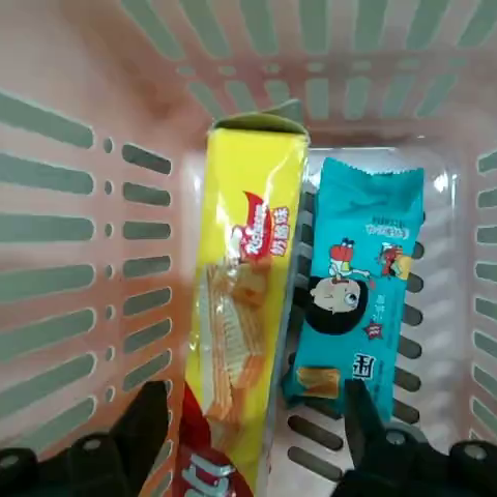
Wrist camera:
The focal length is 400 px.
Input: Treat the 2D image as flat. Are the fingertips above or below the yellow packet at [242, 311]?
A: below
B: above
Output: A
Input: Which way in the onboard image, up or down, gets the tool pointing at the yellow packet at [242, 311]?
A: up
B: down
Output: A
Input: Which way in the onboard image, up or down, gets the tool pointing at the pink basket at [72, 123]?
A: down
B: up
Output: B
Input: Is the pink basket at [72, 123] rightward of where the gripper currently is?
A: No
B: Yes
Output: A
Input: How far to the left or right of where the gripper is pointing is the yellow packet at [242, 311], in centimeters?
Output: left: 0.3 centimeters
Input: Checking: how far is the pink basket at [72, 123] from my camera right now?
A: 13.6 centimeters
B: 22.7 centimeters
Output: A
